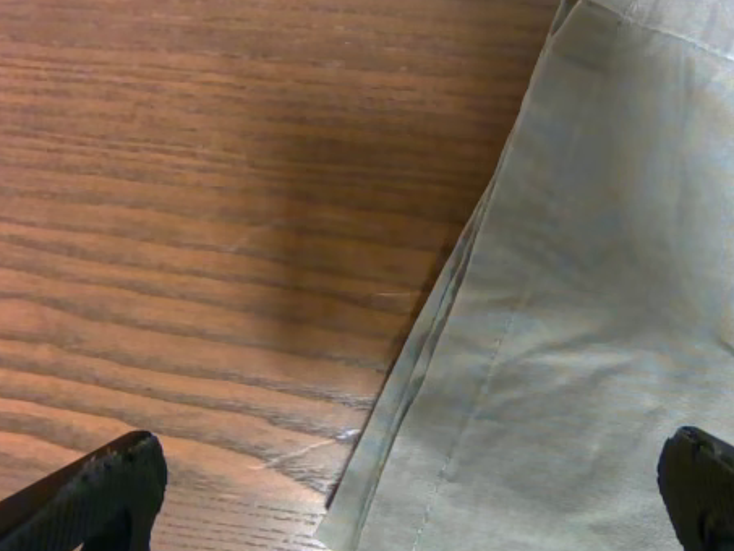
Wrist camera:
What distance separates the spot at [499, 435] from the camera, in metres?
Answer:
The spot at [499, 435] sits about 0.162 m away.
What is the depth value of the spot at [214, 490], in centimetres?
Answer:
That's 17.5 cm.
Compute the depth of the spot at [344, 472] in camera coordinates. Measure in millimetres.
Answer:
It's 169 mm away.
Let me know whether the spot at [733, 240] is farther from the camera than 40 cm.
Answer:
Nope.
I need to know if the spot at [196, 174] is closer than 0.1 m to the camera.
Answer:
Nope.
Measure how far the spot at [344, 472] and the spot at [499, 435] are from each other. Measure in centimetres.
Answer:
About 5.1 cm, straight-line.
